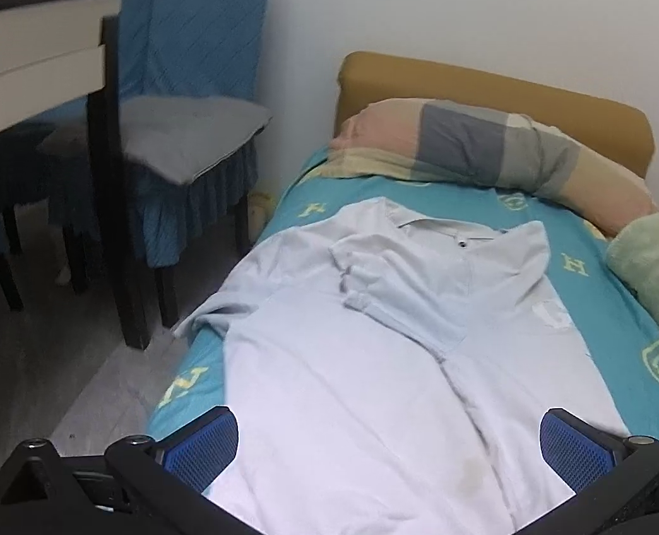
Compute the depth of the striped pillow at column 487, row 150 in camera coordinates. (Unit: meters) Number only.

0.808

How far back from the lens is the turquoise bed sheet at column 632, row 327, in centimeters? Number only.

52.1

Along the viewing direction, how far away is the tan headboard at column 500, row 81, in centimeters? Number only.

105.4

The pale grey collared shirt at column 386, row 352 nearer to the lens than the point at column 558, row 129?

Yes

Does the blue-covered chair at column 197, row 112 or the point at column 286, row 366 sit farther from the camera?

blue-covered chair at column 197, row 112

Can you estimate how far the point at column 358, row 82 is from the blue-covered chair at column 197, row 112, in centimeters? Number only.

38.2

